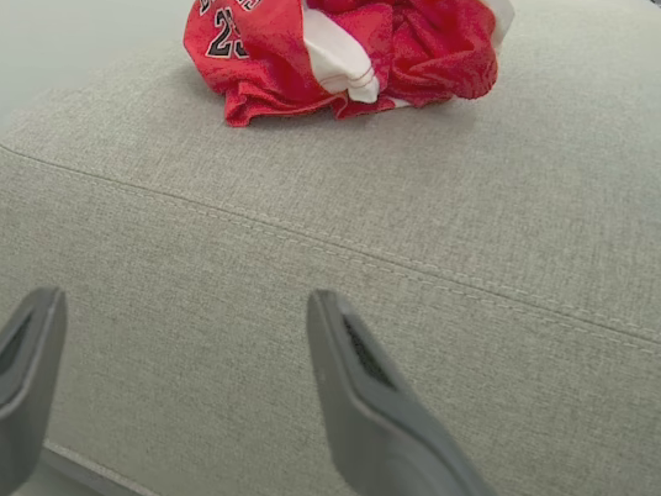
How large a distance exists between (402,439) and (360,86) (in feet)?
0.963

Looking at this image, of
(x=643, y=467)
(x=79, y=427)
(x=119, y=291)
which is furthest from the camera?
(x=79, y=427)

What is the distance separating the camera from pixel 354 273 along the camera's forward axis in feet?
0.996

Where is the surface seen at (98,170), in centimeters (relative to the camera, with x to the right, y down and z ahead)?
(-13.2, -4.6, 33.5)

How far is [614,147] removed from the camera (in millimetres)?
390

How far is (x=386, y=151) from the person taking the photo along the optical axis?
352 mm

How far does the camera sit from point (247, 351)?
1.022 feet

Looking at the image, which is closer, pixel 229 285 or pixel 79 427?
pixel 229 285

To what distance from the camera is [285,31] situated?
0.337m

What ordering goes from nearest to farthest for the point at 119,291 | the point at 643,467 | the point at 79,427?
the point at 643,467
the point at 119,291
the point at 79,427

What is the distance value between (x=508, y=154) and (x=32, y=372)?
0.322 metres

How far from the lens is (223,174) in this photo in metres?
0.331

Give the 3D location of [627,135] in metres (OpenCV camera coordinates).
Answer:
(0.170, -0.066, 0.410)

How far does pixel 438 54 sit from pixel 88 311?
0.250 metres

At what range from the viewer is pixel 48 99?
388mm

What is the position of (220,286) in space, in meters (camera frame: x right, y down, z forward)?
(-0.056, 0.020, 0.312)

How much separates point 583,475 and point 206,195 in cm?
21.8

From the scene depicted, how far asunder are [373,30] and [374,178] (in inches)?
3.43

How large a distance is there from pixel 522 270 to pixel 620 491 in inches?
4.06

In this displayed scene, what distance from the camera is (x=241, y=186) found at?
32.7 centimetres

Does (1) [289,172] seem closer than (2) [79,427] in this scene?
Yes

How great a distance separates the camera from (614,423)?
11.34 inches

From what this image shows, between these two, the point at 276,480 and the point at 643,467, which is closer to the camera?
the point at 643,467
